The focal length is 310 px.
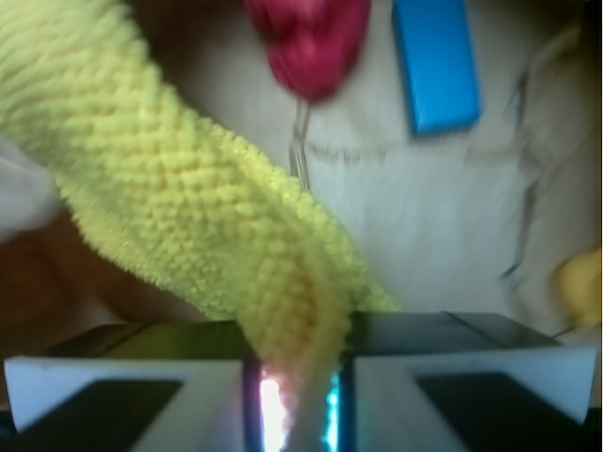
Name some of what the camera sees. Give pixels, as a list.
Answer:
- yellow cloth (187, 198)

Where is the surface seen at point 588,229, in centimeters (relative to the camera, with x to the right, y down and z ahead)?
(14.5, -0.1, 13.5)

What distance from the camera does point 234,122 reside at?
0.527ft

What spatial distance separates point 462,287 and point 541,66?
11.5 cm

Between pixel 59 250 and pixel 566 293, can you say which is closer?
pixel 566 293

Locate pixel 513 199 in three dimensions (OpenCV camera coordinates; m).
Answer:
(0.108, -0.015, 0.141)

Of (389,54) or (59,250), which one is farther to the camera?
(59,250)

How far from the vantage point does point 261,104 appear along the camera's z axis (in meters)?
0.16

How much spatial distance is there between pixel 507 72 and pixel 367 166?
0.266 ft

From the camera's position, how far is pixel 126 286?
179 mm

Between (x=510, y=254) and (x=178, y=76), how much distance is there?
192 millimetres

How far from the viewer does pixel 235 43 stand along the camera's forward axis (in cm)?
15.9

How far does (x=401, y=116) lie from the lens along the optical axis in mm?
148

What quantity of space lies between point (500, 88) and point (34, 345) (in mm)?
313

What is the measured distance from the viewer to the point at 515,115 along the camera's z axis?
0.14 meters

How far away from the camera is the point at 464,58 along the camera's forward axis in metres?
0.13

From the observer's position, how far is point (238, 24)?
0.518 feet
